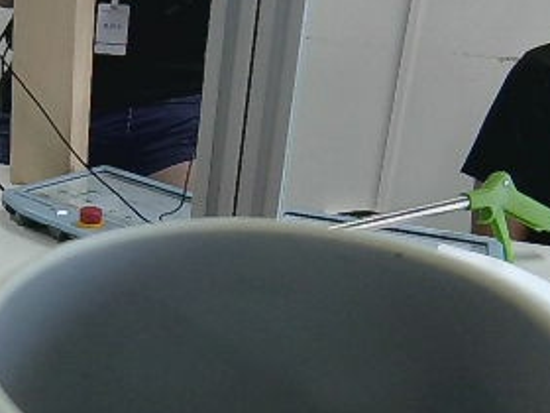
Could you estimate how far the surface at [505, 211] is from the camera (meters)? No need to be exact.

Around 1.23 m.

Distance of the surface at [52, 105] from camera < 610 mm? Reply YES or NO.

NO

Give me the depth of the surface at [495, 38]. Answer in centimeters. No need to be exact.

Close to 244 cm.

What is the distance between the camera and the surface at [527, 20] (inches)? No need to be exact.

95 in or so.

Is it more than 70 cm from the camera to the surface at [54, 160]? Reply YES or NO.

YES

